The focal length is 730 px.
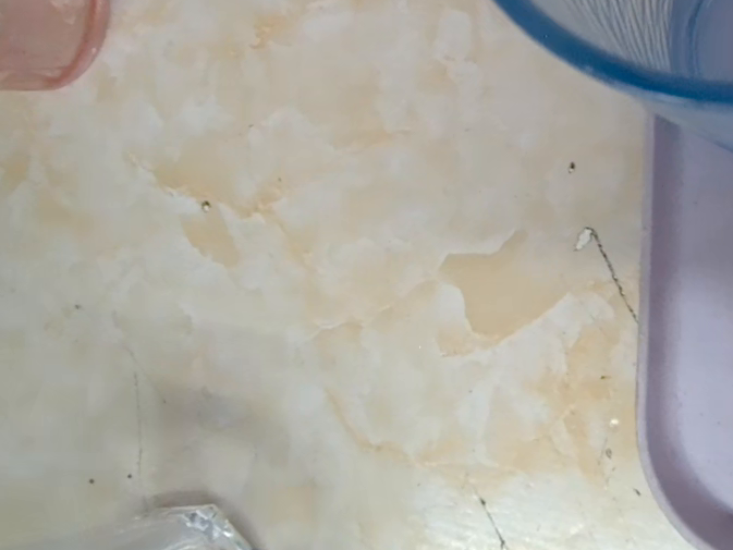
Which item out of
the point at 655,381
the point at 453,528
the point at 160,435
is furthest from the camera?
the point at 160,435

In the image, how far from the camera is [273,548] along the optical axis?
28.0 cm

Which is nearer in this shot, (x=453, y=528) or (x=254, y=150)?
(x=453, y=528)

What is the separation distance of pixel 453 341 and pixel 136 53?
0.166 metres

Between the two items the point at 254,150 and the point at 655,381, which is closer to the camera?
the point at 655,381

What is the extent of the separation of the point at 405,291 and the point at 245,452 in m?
0.079

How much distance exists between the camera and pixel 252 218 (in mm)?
285

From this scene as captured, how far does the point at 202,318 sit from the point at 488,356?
0.363 ft

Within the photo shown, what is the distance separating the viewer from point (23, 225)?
344 millimetres

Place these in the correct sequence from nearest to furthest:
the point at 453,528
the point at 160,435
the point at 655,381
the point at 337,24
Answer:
the point at 655,381 < the point at 453,528 < the point at 337,24 < the point at 160,435

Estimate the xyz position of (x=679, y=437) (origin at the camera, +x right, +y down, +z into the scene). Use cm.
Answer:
(8.7, 4.4, 19.9)

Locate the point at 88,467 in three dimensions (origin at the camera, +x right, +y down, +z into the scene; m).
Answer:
(-0.092, 0.062, 0.325)

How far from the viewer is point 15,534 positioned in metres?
0.343

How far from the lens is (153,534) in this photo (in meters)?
0.286

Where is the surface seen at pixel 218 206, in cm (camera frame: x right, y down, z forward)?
(-4.8, -2.5, 29.3)

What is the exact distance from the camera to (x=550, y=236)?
0.223 meters

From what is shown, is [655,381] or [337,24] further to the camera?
[337,24]

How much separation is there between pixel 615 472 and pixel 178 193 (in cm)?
18.3

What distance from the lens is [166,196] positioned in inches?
12.04

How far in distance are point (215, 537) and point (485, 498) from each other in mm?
98

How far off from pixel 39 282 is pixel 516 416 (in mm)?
200

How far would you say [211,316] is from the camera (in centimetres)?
29.5

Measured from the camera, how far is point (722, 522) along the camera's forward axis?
0.629 ft
